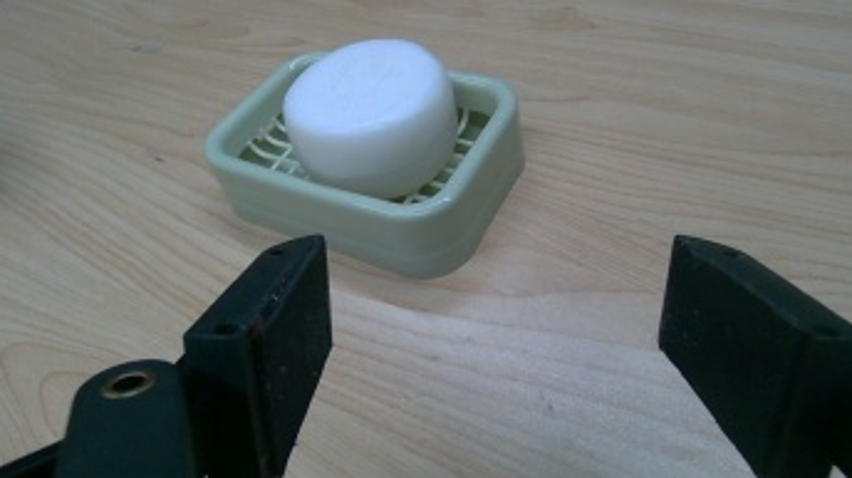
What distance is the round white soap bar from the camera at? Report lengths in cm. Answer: 19.4
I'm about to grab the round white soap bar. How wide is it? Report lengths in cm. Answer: 6.3
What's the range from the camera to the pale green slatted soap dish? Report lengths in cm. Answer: 18.9
